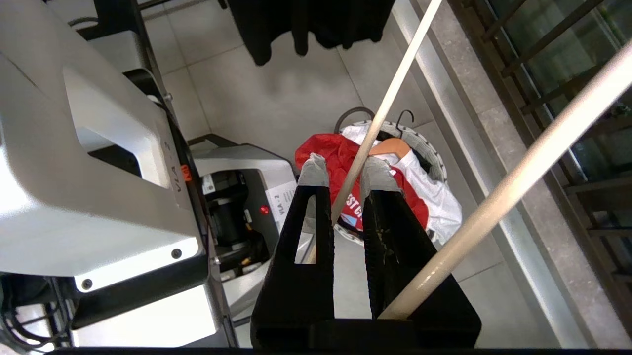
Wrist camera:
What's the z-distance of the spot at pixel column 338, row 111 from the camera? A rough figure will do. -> ~125 cm
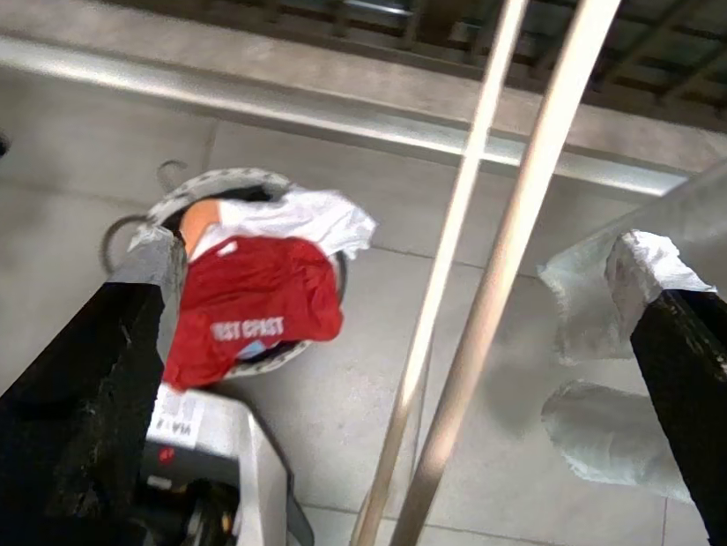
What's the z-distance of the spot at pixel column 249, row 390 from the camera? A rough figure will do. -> ~128 cm
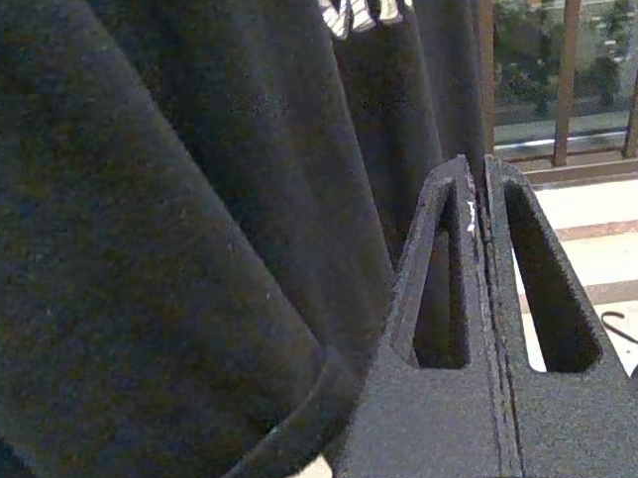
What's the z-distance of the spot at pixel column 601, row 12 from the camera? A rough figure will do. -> ~90 cm
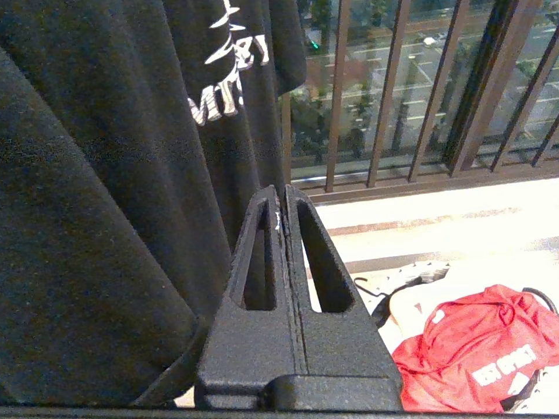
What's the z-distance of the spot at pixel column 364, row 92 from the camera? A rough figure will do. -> ~98 cm
